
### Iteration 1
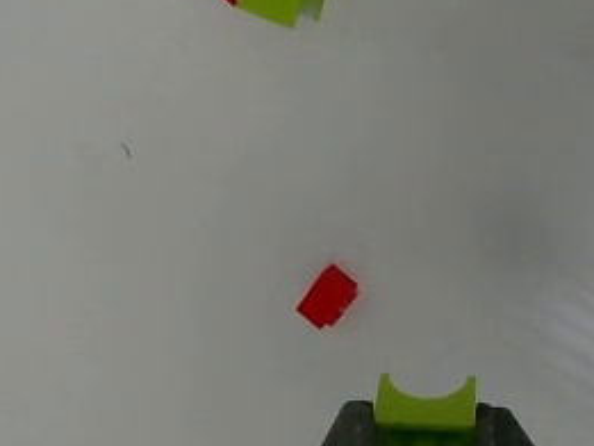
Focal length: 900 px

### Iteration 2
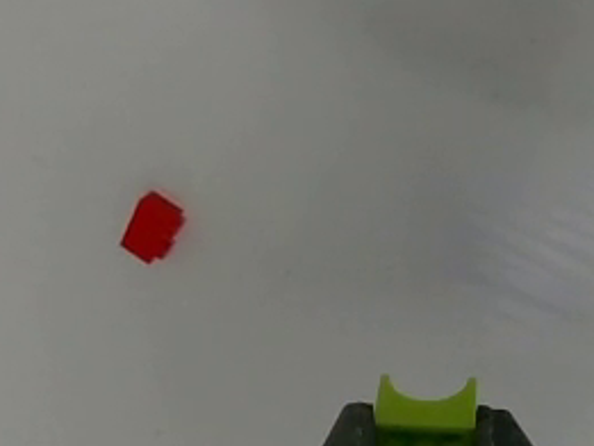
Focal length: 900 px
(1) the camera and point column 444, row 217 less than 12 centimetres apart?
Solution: No.
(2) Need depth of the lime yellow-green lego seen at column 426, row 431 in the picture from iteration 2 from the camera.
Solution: Roughly 13.1 centimetres from the viewpoint.
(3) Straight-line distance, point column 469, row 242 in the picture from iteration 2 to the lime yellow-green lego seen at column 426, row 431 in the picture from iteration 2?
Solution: Just about 9.2 centimetres.
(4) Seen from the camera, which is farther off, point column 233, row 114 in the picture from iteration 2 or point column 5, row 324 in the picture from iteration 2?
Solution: Point column 5, row 324 in the picture from iteration 2, it's more distant.
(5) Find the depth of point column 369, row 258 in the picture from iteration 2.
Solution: Close to 22.9 centimetres.
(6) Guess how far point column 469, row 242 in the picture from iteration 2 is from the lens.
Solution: Its depth is about 21.6 centimetres.
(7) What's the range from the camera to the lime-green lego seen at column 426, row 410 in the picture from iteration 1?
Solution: Somewhere near 13.4 centimetres.
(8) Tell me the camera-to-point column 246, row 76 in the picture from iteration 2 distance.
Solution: I'd say 22.3 centimetres.
